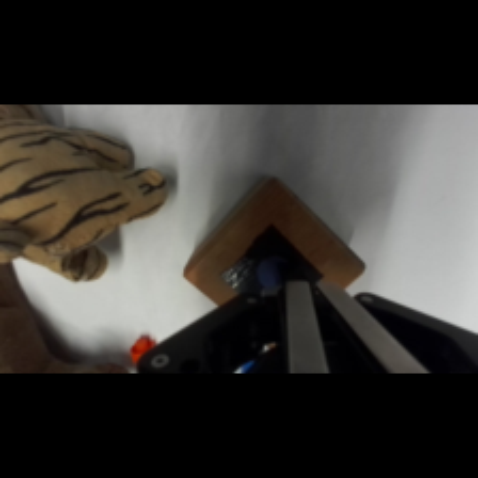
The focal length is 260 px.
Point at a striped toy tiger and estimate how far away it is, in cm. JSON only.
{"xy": [62, 190], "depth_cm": 12.7}
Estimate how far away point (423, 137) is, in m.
0.182
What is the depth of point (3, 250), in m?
0.102
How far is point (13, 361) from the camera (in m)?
0.185
